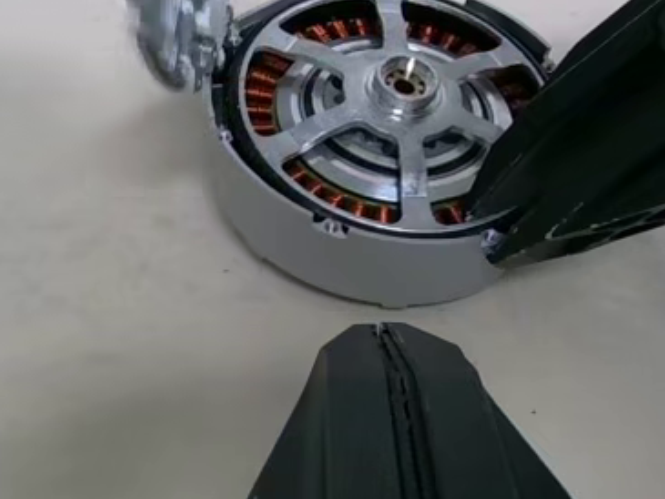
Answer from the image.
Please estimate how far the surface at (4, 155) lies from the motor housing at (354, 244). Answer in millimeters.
107 mm
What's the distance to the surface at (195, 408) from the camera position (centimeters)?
14.4 cm
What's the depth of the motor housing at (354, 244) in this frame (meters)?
0.156 m
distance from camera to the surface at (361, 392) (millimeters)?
75 mm
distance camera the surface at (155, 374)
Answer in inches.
5.9 in
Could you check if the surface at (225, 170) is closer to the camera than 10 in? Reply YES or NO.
YES
